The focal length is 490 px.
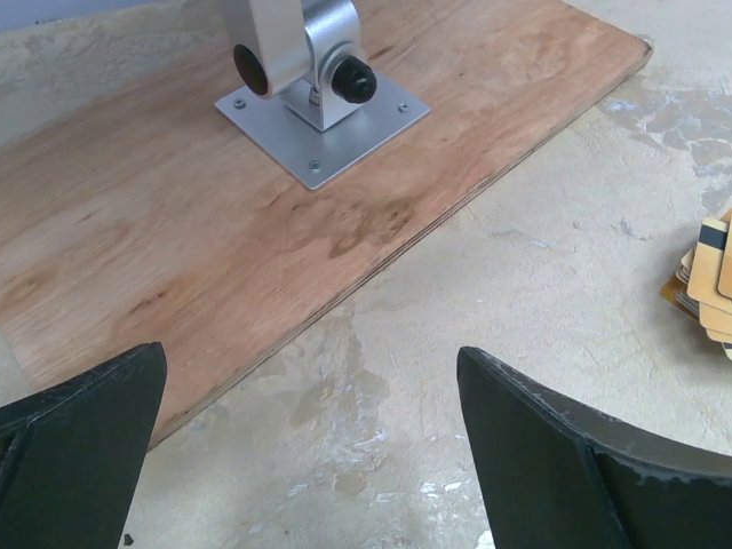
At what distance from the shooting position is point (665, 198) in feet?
0.992

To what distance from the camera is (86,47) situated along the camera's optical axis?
0.367 metres

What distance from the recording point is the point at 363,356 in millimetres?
243

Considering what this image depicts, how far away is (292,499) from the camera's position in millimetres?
207

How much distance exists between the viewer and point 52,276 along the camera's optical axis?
24.5 cm

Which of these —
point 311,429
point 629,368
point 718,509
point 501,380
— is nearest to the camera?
point 718,509

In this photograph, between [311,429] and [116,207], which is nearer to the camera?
[311,429]

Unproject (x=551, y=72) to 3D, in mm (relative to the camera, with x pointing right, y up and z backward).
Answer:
(126, 137, -343)

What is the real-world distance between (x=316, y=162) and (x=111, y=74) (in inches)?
7.43

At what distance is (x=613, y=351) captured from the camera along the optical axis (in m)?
0.249

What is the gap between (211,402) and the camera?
225 mm

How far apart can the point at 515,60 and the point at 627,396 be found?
235 mm

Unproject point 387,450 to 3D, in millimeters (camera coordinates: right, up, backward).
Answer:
(9, -79, -220)

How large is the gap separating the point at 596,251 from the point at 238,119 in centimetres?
22.6

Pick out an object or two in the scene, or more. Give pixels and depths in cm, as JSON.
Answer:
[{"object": "wooden board", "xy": [185, 206], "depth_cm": 27.1}]

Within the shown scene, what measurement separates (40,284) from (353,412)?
6.82 inches

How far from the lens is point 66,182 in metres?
0.279

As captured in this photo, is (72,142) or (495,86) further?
(495,86)
